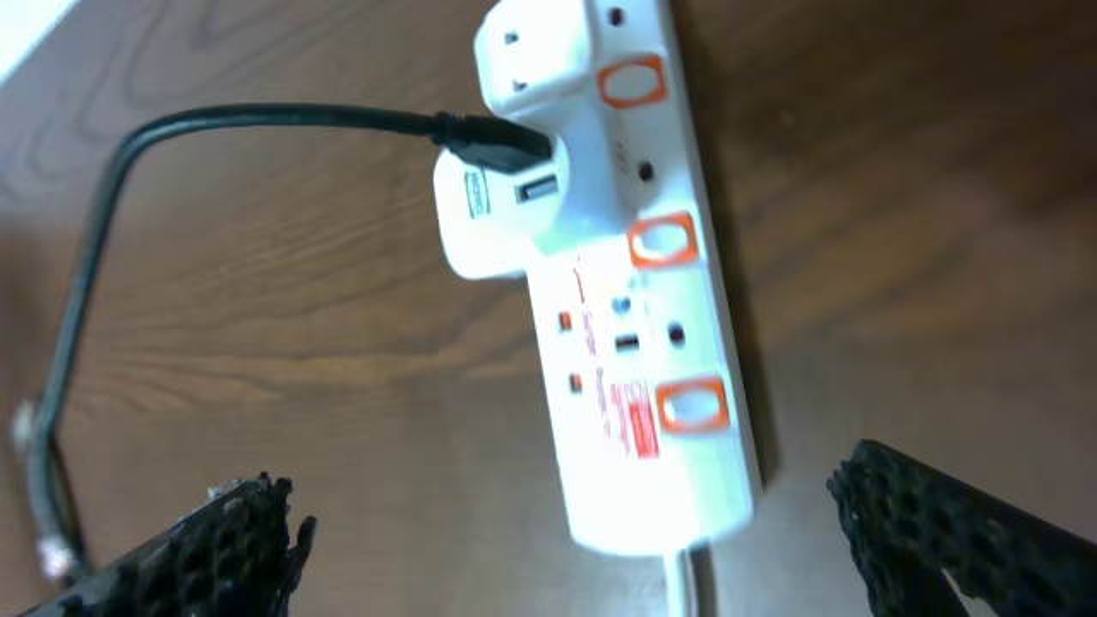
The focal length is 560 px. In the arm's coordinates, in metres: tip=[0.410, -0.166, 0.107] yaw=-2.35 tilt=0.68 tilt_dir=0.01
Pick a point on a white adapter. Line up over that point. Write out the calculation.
White adapter: pixel (592, 223)
Spot straight below the gripper: (692, 424)
Error right in the picture ~ -0.021 m
Error up in the picture ~ 0.061 m
Picture right, in the arm's axes = (cos(yaw), sin(yaw)) = (cos(-2.35), sin(-2.35)) = (-0.703, -0.711)
Picture up, in the arm's axes = (-sin(yaw), cos(yaw)) = (0.711, -0.703)
Move = error right * picture right + error up * picture up = -0.021 * (-0.703, -0.711) + 0.061 * (0.711, -0.703) = (0.058, -0.028) m
Goal = tip + move = (0.410, -0.166) + (0.058, -0.028) = (0.468, -0.194) m
Length of the move = sqrt(0.058**2 + (-0.028)**2) = 0.064 m
Lined up before the move (within 0.02 m)? 0.064 >= 0.02, so no
